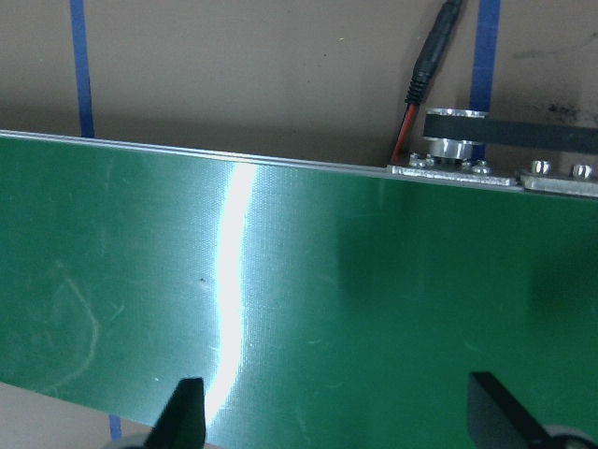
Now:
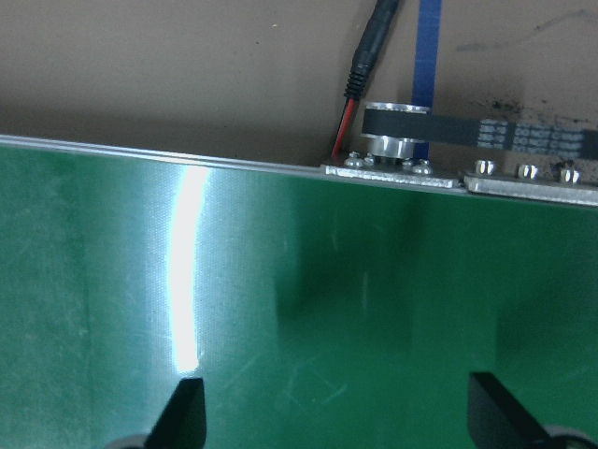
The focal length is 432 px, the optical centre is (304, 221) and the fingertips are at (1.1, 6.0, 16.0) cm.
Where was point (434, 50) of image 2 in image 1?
[491, 58]
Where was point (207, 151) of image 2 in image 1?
[275, 152]
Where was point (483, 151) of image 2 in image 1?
[538, 151]
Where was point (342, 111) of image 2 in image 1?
[403, 116]
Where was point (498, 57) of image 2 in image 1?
[554, 63]
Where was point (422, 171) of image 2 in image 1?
[481, 171]
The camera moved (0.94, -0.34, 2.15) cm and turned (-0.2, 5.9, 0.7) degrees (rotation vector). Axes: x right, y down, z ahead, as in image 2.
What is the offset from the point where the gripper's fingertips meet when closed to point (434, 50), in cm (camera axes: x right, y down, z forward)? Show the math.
Match in image 1: (491, 58)
Lens distortion: small, but the point shifts too little to triangulate reliably
Depth ≈ 20.2 cm
Right of the camera = (x - centre x) × depth / focal length = (434 - 304) × 20.2 / 432 = 6.1 cm
Down from the camera = (y - centre y) × depth / focal length = (50 - 221) × 20.2 / 432 = -8.0 cm
Offset = (right, down, depth) - fingertips = (6.1, -8.0, 20.2) - (1.1, 6.0, 16.0) = (5.0, -14.0, 4.2) cm
Would the fingertips close on that exact spot? no
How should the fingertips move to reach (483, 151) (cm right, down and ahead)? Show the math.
Match in image 1: (538, 151)
Lens distortion: small
With the camera's turn undone = (538, 151) rotated by (0.2, -5.9, -0.7) degrees = (483, 150)
Parallax in y = 150 - 151 = -1 px, too small to triangulate
Depth ≈ 20.7 cm
Right of the camera = (x - centre x) × depth / focal length = (483 - 304) × 20.7 / 432 = 8.6 cm
Down from the camera = (y - centre y) × depth / focal length = (151 - 221) × 20.7 / 432 = -3.4 cm
Offset = (right, down, depth) - fingertips = (8.6, -3.4, 20.7) - (1.1, 6.0, 16.0) = (7.5, -9.4, 4.7) cm
Would the fingertips close on that exact spot? no
